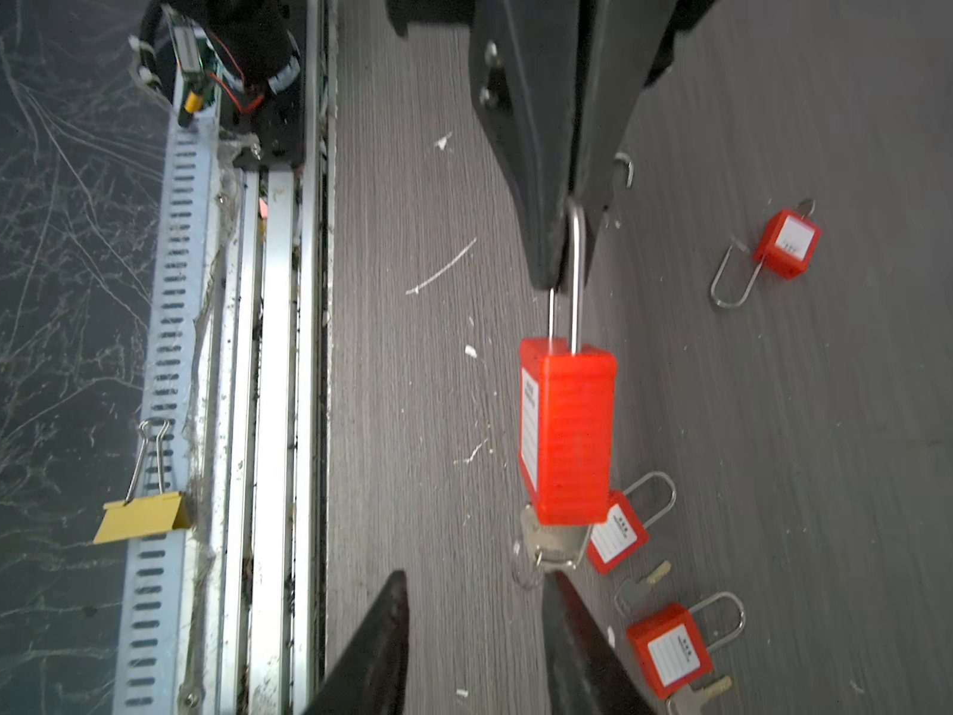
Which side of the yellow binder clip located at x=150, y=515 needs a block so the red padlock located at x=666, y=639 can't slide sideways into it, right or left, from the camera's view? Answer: right
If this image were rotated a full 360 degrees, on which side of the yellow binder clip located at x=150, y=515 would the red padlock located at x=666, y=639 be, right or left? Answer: right
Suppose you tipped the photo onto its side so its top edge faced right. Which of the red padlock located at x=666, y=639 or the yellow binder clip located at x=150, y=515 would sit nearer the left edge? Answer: the red padlock
